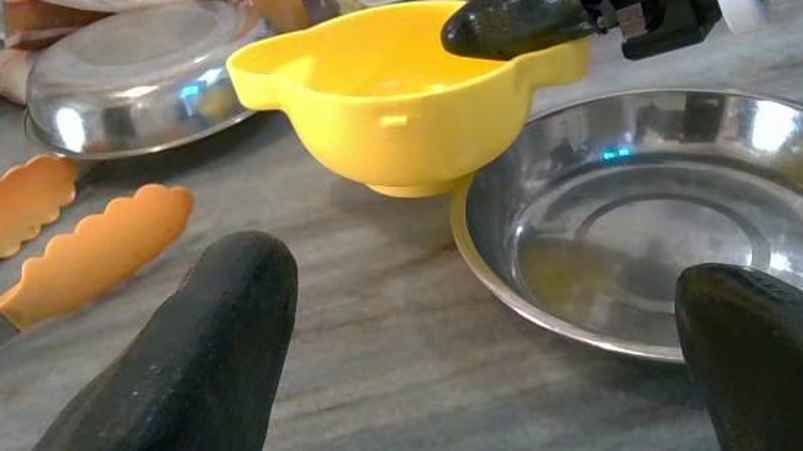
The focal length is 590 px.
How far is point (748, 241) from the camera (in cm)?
22.3
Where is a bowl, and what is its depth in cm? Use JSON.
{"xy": [402, 114], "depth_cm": 20.2}
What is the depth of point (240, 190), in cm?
32.1
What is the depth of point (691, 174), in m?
0.254
